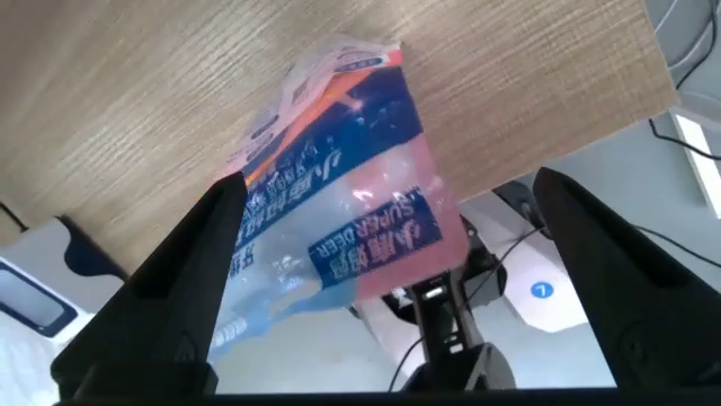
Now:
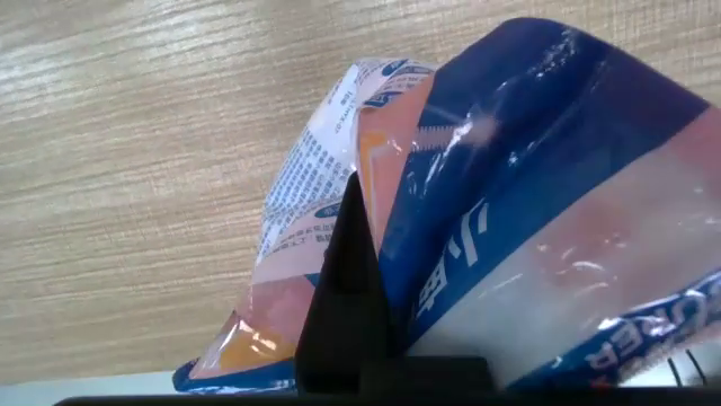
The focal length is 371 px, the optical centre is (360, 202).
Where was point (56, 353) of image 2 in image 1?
hidden
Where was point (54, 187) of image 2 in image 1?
[160, 188]
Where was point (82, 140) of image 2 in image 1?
[164, 153]
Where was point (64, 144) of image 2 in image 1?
[157, 160]
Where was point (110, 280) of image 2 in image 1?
hidden
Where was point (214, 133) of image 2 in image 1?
[230, 121]
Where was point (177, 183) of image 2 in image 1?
[222, 160]
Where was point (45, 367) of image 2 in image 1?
hidden
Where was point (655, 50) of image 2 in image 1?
out of view
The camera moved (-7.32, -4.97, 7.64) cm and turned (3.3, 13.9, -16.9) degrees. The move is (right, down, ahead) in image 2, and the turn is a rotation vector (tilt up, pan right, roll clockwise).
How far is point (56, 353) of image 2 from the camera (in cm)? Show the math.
In image 1: hidden, so can't triangulate
Depth ≈ 25.1 cm
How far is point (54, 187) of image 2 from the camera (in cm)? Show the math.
In image 1: (160, 188)
Lens distortion: small
With the camera's turn undone = (160, 188) rotated by (-3.3, -13.9, 16.9) degrees = (39, 126)
Disparity in y = 126 - 187 = -61 px
Pixels from centre = 126 - 202 = -76 px
Depth = (focal length × move down - pixels from centre × move ahead) / disparity = (371 × (-4.97) - (-76) × 7.64) / (-61) = (-1843.87 - (-580.64)) / (-61) = -1263.23 / (-61) = 20.7 cm
